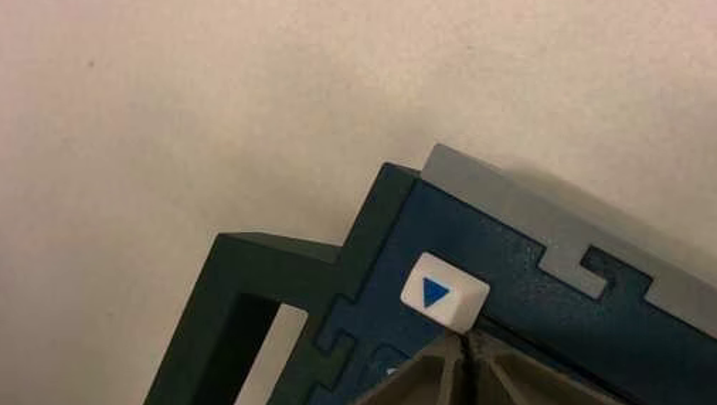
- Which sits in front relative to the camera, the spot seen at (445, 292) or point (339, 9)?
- the spot seen at (445, 292)
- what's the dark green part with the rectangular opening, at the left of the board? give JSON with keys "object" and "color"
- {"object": "handle-like frame", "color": "dark green"}
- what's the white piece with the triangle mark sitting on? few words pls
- the dark blue panel
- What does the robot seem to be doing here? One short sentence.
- It seems to be reaching for or moving the small white piece with the gripper.
